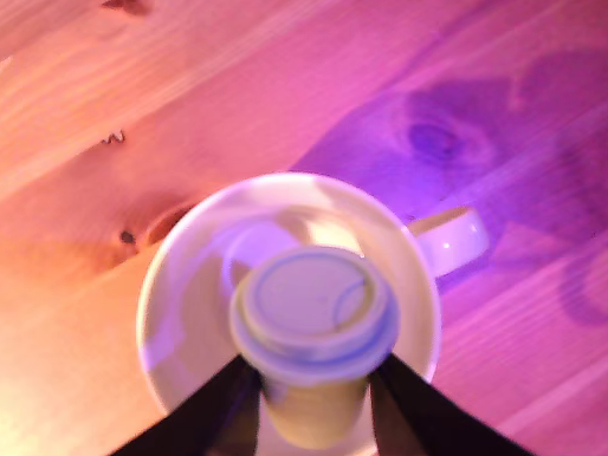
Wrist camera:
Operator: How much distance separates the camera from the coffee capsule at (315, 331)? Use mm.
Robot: About 97 mm.
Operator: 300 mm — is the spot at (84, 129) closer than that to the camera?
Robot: Yes.
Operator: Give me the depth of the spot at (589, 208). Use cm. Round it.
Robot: About 23 cm.
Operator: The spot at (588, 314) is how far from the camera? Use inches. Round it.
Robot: About 9 in.
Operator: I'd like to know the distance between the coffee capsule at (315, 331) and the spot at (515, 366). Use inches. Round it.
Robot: About 6 in.
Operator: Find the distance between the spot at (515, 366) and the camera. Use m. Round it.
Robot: About 0.22 m.
